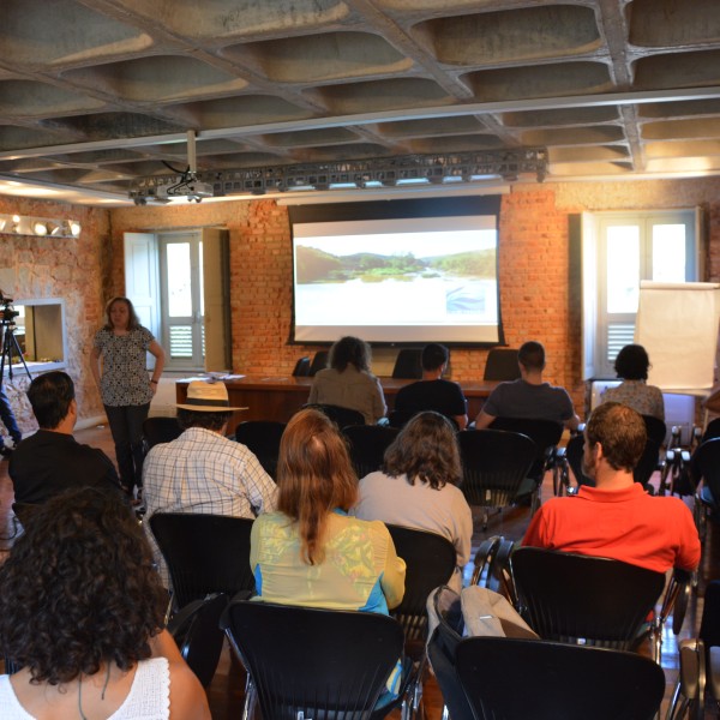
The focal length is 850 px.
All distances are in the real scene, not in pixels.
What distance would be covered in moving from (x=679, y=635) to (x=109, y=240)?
9.76 meters

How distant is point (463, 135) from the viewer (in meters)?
7.26

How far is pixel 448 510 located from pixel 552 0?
2265mm

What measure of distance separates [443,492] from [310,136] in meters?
4.64

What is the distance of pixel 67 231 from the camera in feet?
35.0

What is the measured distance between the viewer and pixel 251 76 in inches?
194

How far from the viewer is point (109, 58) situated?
176 inches

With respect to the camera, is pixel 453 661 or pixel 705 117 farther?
pixel 705 117

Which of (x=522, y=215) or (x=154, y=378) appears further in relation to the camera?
(x=522, y=215)

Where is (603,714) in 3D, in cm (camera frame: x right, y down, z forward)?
(55, 80, 192)

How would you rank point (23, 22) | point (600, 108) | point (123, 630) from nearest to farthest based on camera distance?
1. point (123, 630)
2. point (23, 22)
3. point (600, 108)

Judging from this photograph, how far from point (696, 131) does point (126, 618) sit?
22.7 ft

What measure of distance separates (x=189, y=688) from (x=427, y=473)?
1876 mm

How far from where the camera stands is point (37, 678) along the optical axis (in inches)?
56.6

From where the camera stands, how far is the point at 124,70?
5410 millimetres

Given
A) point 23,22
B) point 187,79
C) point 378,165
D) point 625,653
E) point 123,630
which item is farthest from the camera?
point 378,165

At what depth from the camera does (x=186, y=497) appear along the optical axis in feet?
11.3

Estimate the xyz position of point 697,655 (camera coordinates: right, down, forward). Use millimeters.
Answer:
(899, 787, 2258)

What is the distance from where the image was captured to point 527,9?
4566 mm

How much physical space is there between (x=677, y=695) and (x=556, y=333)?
7845mm

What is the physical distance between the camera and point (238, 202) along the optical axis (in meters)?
11.3

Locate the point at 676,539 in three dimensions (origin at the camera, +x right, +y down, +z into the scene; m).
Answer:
(1.06, 0.60, 2.84)

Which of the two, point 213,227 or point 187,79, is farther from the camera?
point 213,227
